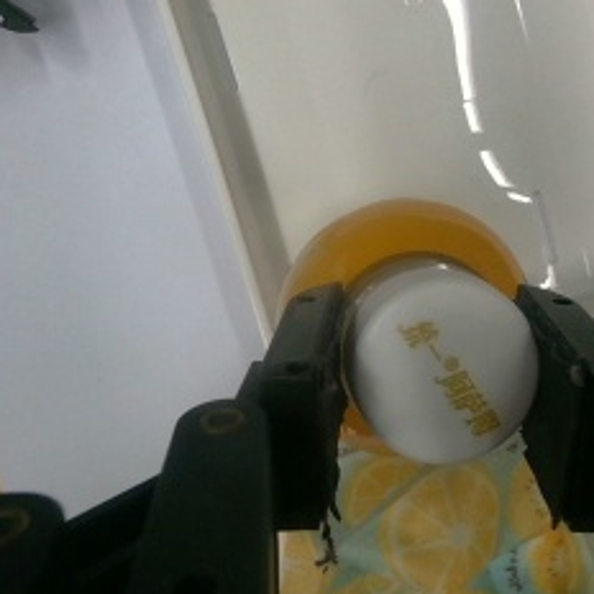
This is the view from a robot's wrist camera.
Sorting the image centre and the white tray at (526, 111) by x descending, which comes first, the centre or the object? the object
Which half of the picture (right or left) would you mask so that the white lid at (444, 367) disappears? right
